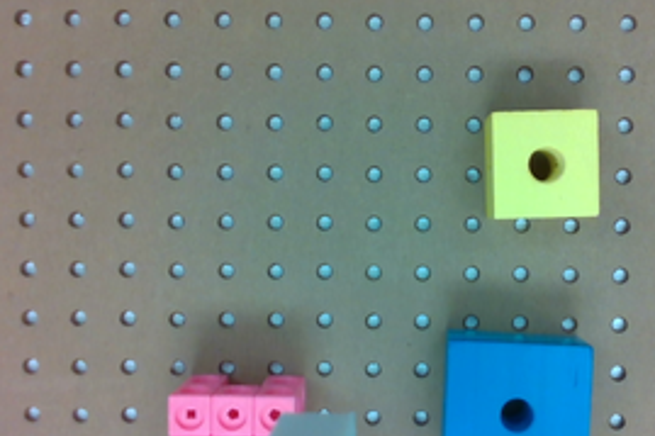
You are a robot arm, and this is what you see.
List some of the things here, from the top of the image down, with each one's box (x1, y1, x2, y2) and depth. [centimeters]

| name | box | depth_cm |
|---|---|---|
| yellow cube | [485, 110, 599, 219] | 37.4 |
| pink block | [185, 375, 229, 387] | 37.4 |
| pink block | [168, 382, 214, 436] | 35.0 |

